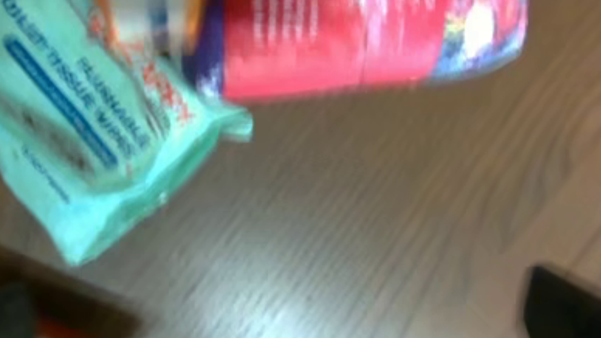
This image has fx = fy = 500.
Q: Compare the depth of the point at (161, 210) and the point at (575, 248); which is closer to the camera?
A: the point at (161, 210)
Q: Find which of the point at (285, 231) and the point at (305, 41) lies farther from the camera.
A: the point at (285, 231)
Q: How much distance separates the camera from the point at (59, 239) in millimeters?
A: 165 millimetres
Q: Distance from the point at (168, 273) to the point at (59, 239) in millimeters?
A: 54 millimetres
